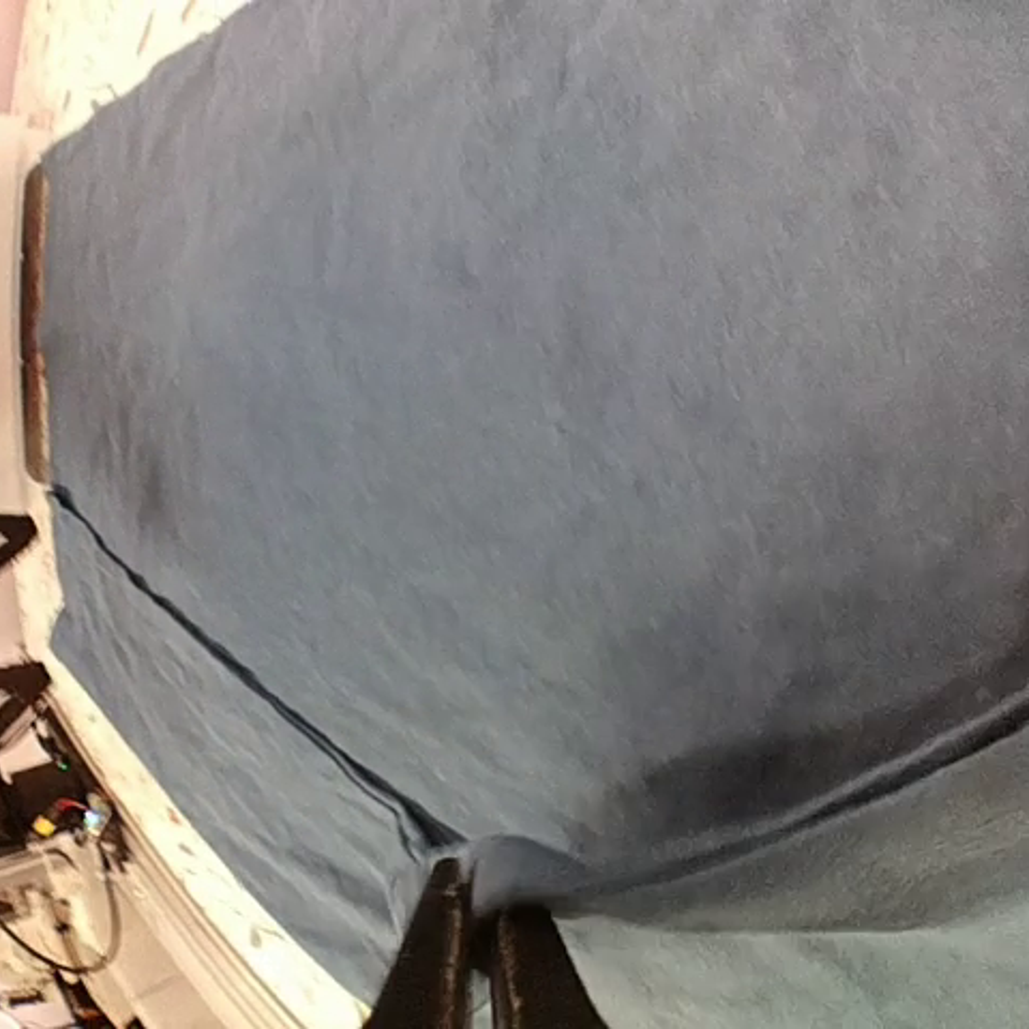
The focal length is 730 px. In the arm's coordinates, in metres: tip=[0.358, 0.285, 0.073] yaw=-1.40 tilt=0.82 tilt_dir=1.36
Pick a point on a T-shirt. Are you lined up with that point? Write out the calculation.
T-shirt: pixel (594, 386)
Spot straight below the gripper: (703, 727)
Error right in the image ≈ -0.027 m
Error up in the image ≈ 0.067 m
Image right, in the arm's axes = (cos(yaw), sin(yaw)) = (cos(-1.40), sin(-1.40)) = (0.170, -0.985)
Image up, in the arm's axes = (-sin(yaw), cos(yaw)) = (0.985, 0.170)
Move = error right × image right + error up × image up = -0.027 × (0.170, -0.985) + 0.067 × (0.985, 0.170) = (0.061, 0.038) m
New position = tip + move = (0.358, 0.285) + (0.061, 0.038) = (0.419, 0.323) m
Distance to move = √(0.061² + 0.038²) = 0.072 m
Lined up (within 0.02 m)? 0.072 ≥ 0.02, so no
